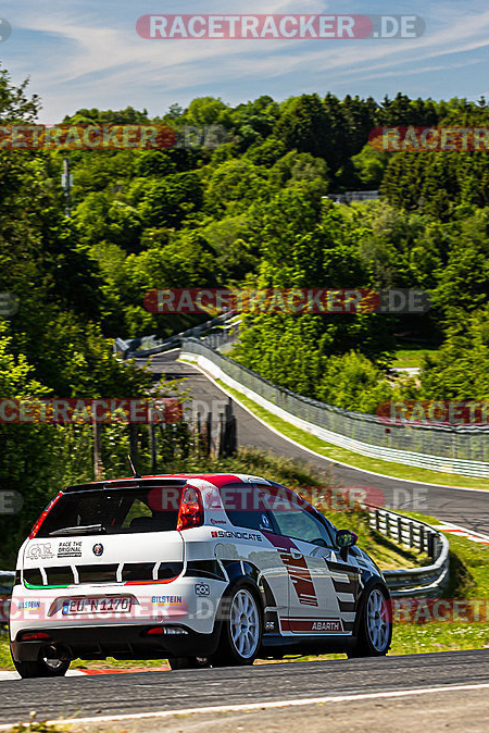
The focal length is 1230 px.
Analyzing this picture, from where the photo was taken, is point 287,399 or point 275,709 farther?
point 287,399

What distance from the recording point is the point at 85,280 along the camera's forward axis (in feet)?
161

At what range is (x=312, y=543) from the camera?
1134cm

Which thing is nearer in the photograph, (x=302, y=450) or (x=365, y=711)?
(x=365, y=711)

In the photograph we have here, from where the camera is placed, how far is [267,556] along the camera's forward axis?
1039 cm

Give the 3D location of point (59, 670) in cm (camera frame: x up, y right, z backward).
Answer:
(-259, -158, -1059)

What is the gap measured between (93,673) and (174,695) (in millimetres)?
3057

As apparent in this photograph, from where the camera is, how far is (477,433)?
49880mm

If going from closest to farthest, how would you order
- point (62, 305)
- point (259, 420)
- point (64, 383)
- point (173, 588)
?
point (173, 588) → point (64, 383) → point (62, 305) → point (259, 420)

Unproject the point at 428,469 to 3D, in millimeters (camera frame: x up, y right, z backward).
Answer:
(-4356, 7819, -51958)

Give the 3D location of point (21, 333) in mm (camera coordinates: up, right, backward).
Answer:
(849, -5688, -31431)

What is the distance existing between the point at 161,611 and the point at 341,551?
286cm

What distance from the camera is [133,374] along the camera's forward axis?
39.8 m

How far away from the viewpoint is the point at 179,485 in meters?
9.79

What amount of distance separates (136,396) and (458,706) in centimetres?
3143

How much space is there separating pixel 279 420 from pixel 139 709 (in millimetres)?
63854

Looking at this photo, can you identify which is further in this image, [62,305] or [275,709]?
[62,305]

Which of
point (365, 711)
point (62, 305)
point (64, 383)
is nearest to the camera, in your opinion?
point (365, 711)

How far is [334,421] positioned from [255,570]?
5433 centimetres

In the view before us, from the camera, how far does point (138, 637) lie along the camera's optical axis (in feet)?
30.8

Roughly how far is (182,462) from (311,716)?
80.7 feet

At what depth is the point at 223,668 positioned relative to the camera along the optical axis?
9.44 m

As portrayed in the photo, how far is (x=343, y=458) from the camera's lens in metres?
56.7
